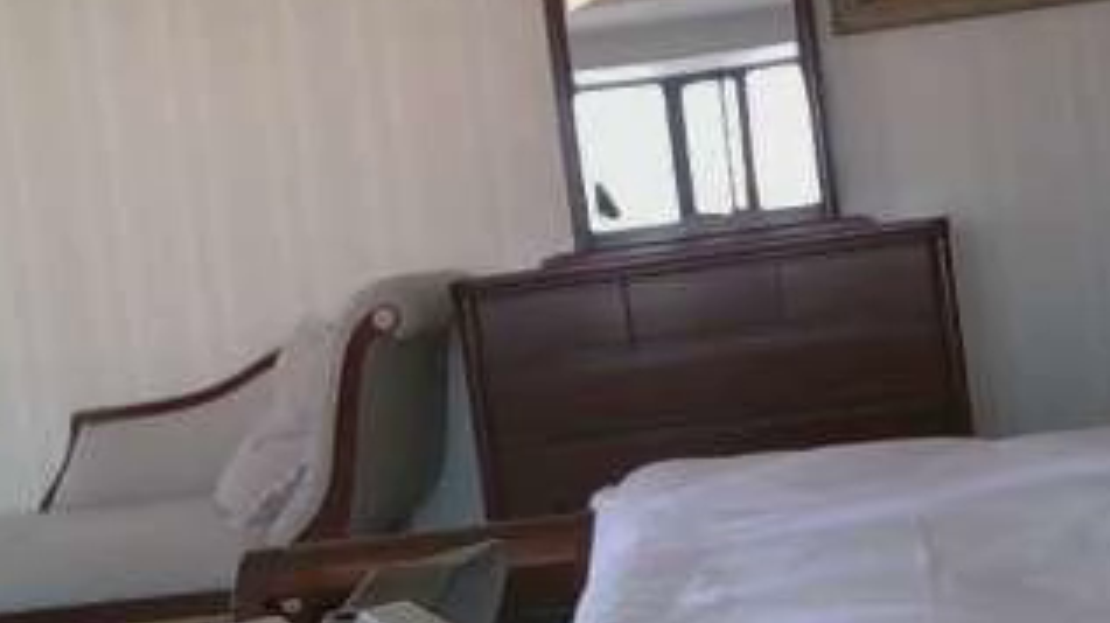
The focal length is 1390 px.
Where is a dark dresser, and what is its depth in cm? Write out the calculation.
Location: (807, 337)
Opposite edges: (473, 398), (958, 327)
Size in the image = sqrt((958 - 473)^2 + (398 - 327)^2) = 490 px
Actual size: about 113.8 cm
Distance from the camera = focal length * actual size / size in the image = 1390 * 113.8 / 490 = 322.8 cm
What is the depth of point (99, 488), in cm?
360.6
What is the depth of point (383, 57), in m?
3.704
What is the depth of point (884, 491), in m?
1.393
